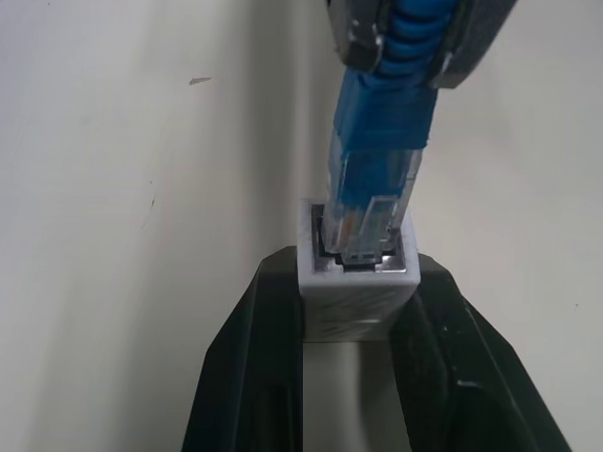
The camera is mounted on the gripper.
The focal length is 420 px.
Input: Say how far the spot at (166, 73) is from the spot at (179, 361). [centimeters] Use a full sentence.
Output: Taking depth into account, the spot at (166, 73) and the spot at (179, 361) are 8.8 cm apart.
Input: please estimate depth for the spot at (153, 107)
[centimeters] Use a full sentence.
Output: The image puts the spot at (153, 107) at a depth of 12.3 cm.
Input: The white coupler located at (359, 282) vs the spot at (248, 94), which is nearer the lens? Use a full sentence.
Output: Between the spot at (248, 94) and the white coupler located at (359, 282), the nearer to the camera turns out to be the white coupler located at (359, 282).
